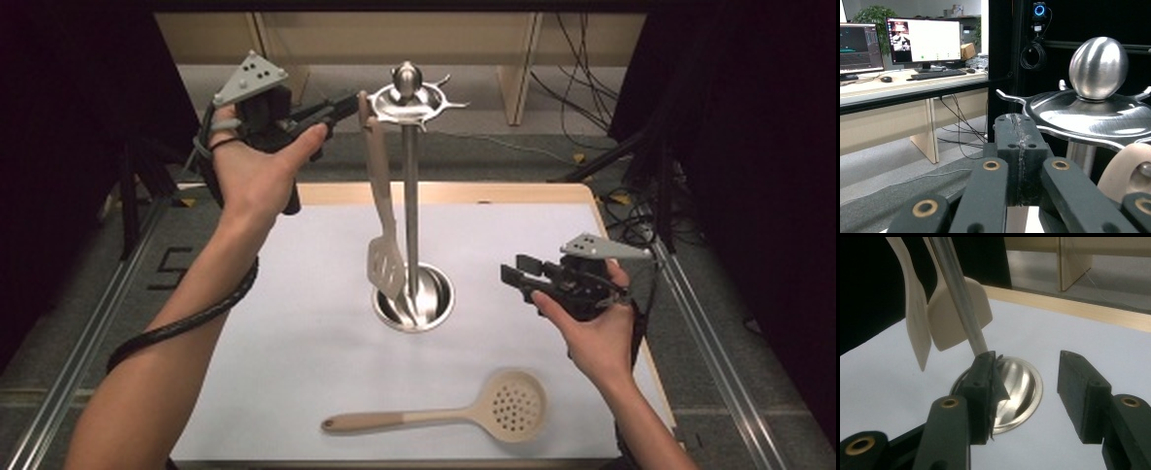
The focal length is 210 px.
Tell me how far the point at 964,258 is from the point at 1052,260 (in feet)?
4.570

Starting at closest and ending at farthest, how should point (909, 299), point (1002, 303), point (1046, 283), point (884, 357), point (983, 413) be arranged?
point (983, 413) < point (909, 299) < point (884, 357) < point (1002, 303) < point (1046, 283)

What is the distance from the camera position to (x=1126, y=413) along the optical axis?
61 mm

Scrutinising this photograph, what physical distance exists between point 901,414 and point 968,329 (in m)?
0.190

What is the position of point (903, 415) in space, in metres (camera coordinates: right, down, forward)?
(-0.142, 0.096, 0.335)

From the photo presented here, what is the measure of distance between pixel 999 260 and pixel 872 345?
1150 millimetres

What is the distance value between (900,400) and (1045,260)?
247.9 cm

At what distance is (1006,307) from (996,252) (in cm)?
104.3

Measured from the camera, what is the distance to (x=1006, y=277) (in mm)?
1519

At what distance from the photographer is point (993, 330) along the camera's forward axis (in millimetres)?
452

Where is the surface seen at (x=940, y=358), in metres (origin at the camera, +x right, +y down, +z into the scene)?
(-0.107, 0.011, 0.420)

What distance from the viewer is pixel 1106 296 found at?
1.630 m

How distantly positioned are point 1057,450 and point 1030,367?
0.453 feet

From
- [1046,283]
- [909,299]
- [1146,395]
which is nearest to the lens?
[909,299]

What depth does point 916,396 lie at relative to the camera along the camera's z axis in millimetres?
359

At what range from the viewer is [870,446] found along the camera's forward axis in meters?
0.056

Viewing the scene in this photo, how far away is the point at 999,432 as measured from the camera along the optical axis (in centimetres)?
27.4

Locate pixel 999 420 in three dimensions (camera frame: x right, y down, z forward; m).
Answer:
(0.005, 0.091, 0.284)

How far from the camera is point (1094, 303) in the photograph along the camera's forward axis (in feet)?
5.236

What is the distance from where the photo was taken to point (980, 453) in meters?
0.261

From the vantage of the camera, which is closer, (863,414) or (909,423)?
(909,423)

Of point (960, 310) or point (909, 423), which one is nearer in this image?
point (960, 310)

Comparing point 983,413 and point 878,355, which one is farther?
point 878,355
